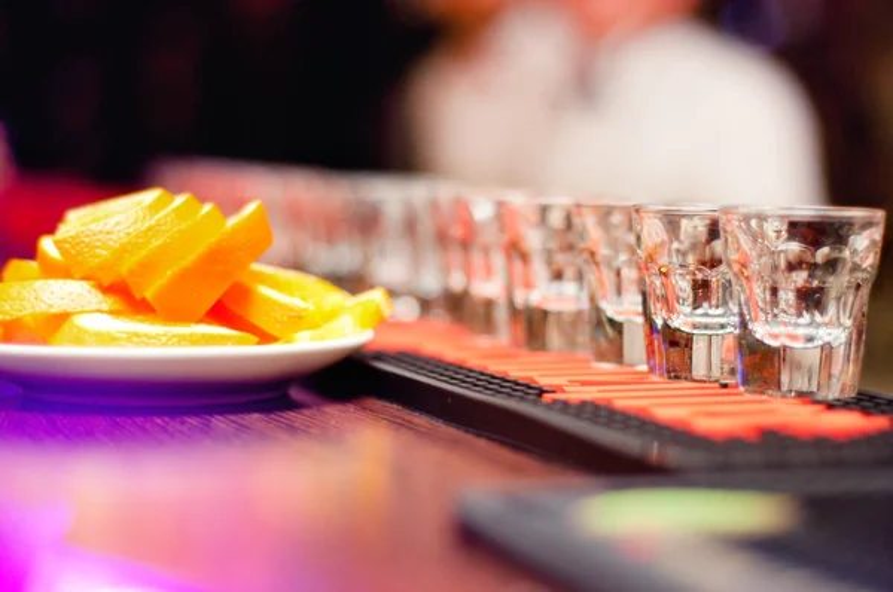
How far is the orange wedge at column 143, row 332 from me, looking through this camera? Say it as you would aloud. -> Seventy-two centimetres
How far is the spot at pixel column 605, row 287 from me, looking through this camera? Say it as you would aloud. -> Seventy-eight centimetres
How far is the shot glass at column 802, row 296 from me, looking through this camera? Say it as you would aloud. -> Sixty-eight centimetres
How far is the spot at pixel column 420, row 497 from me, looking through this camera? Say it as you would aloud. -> Sixty centimetres
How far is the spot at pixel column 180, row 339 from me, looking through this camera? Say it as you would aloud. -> Seventy-two centimetres
